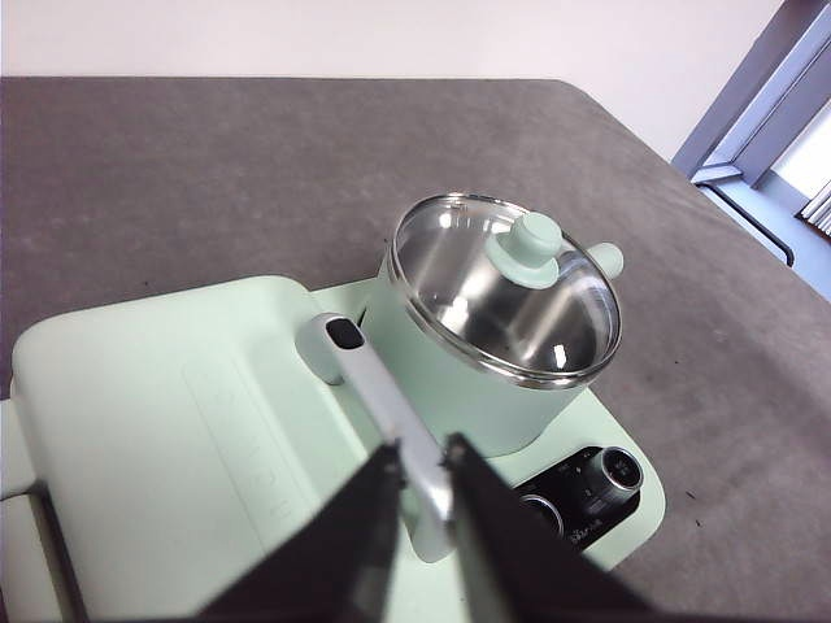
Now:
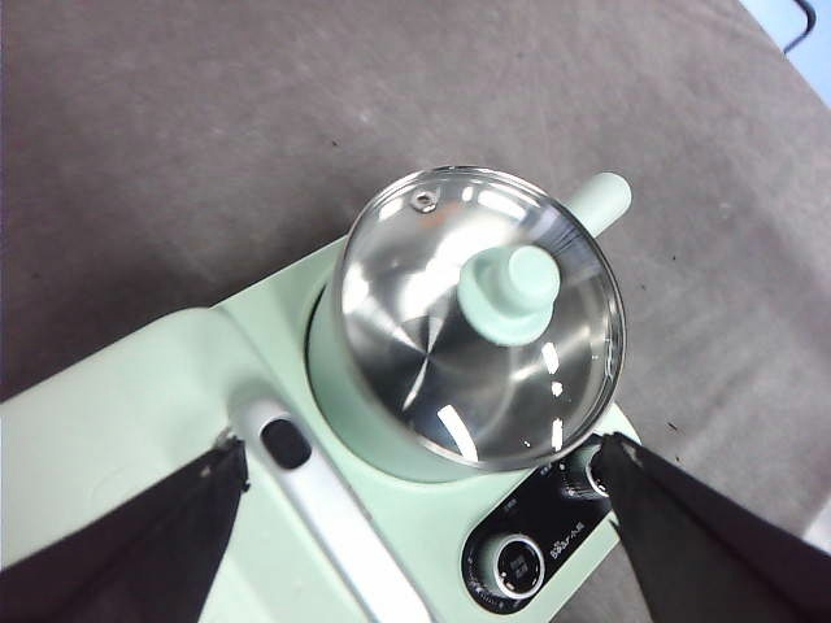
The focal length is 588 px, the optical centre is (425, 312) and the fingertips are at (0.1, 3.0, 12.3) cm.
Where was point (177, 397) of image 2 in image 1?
[257, 322]
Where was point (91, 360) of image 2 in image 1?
[194, 291]
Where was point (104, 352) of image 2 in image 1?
[207, 287]
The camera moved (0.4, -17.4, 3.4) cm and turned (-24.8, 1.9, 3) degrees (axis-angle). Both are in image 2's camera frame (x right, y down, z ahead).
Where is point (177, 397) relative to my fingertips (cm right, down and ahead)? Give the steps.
Match in image 1: (257, 322)
Lens distortion: small
With the camera's turn undone = (257, 322) rotated by (24.8, -1.9, -3) degrees = (213, 62)
Disparity in y = 62 - 397 = -335 px
Pixels from centre = 62 - 312 = -250 px
Depth = (focal length * move down - pixels from centre * move ahead) / disparity = (588 * (-17.4) - (-250) * 3.4) / (-335) = (-10231.2 - (-850)) / (-335) = -9381.2 / (-335) = 28.0 cm
Right of the camera = (x - centre x) * depth / focal length = (177 - 425) * 28.0 / 588 = -11.8 cm
Down from the camera = (y - centre y) * depth / focal length = (397 - 312) * 28.0 / 588 = 4.0 cm
From the fingertips = (right, down, depth) - fingertips = (-11.8, 4.0, 28.0) - (0.1, 3.0, 12.3) = (-11.9, 1.0, 15.7) cm
Between the fingers? no
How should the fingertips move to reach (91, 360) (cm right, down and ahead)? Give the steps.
Match in image 1: (194, 291)
Lens distortion: small
With the camera's turn undone = (194, 291) rotated by (24.8, -1.9, -3) degrees = (134, 27)
Disparity in y = 27 - 360 = -333 px
Pixels from centre = 27 - 312 = -285 px
Depth = (focal length * move down - pixels from centre * move ahead) / disparity = (588 * (-17.4) - (-285) * 3.4) / (-333) = (-10231.2 - (-969)) / (-333) = -9262.2 / (-333) = 27.8 cm
Right of the camera = (x - centre x) * depth / focal length = (91 - 425) * 27.8 / 588 = -15.8 cm
Down from the camera = (y - centre y) * depth / focal length = (360 - 312) * 27.8 / 588 = 2.3 cm
From the fingertips = (right, down, depth) - fingertips = (-15.8, 2.3, 27.8) - (0.1, 3.0, 12.3) = (-15.9, -0.7, 15.5) cm
Between the fingers? no
